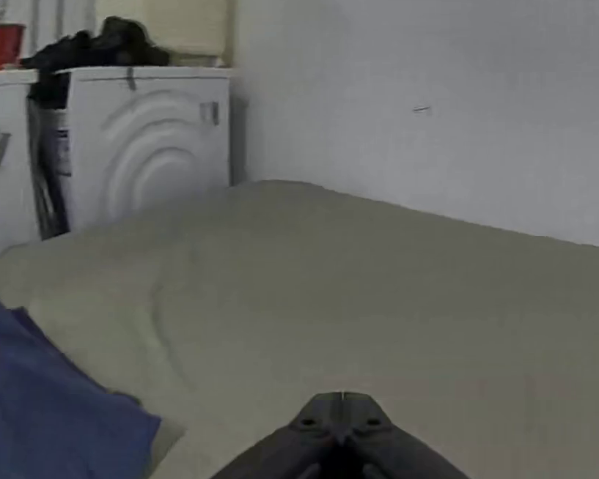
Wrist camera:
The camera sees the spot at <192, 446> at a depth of thirty-two centimetres.
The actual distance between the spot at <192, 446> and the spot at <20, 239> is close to seventy-one centimetres.
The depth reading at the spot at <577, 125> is eighty-three centimetres.
